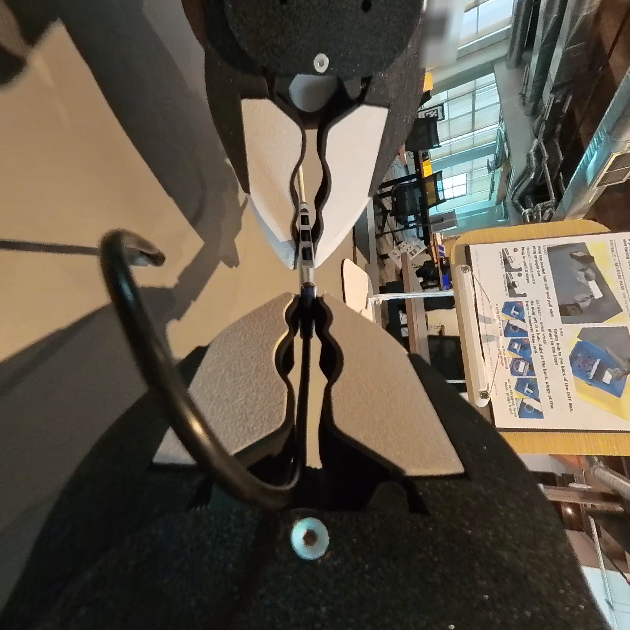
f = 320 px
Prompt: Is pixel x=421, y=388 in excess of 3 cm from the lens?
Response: Yep.

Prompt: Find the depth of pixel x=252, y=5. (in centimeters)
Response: I'd estimate 11.2 cm.

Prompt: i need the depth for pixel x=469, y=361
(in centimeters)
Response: Approximately 46.6 cm.

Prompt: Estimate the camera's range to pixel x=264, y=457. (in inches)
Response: Pixel x=264, y=457 sits about 2.7 in away.

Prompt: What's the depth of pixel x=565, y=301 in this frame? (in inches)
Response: That's 18.7 in.

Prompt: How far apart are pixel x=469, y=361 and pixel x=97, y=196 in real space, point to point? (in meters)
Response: I get 0.475 m.

